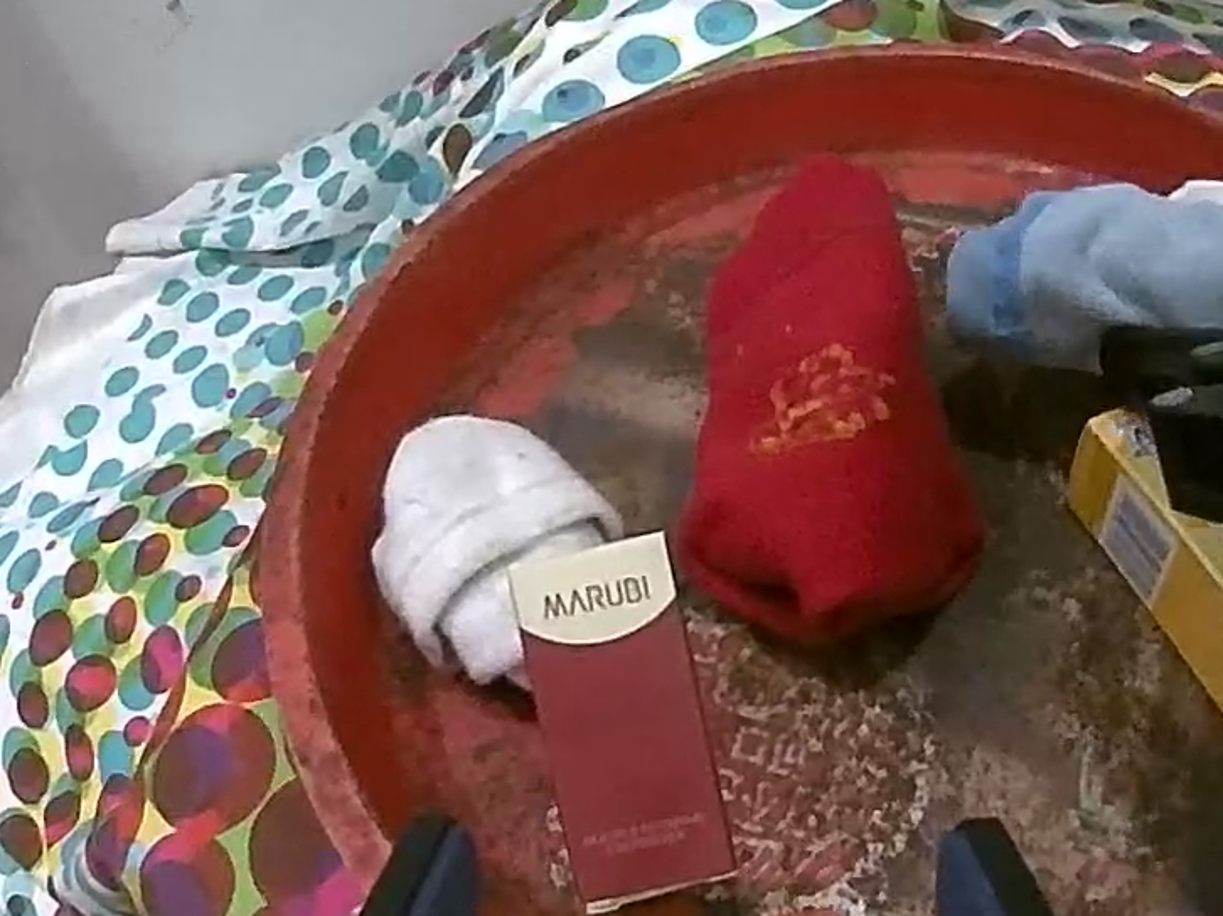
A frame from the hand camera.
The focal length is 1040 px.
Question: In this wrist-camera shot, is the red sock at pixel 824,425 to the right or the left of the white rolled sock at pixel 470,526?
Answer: right

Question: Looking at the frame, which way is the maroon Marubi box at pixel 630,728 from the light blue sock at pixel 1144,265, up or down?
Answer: down

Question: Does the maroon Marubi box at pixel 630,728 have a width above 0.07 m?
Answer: no

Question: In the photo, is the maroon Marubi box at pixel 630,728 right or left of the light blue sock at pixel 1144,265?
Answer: left

